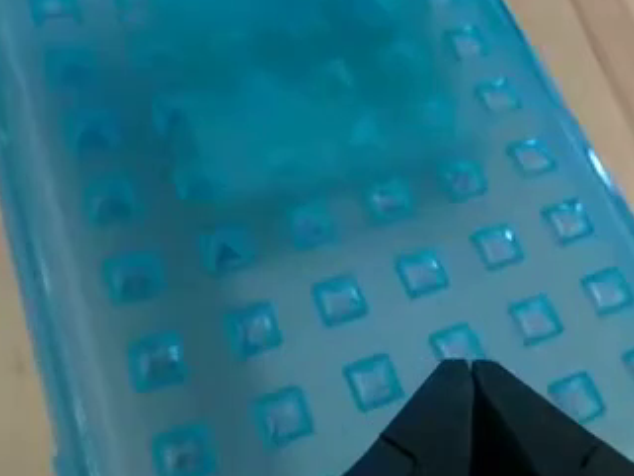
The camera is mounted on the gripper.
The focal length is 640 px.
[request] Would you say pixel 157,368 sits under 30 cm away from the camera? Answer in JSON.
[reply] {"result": true}
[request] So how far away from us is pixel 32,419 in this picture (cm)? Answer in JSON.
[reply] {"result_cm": 17.3}
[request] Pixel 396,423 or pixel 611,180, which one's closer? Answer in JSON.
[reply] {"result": "pixel 396,423"}
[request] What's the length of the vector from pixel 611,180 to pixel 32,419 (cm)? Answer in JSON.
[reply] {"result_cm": 18.5}
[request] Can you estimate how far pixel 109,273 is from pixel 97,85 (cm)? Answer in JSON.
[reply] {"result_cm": 6.1}
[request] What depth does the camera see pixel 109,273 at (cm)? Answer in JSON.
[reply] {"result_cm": 17.6}
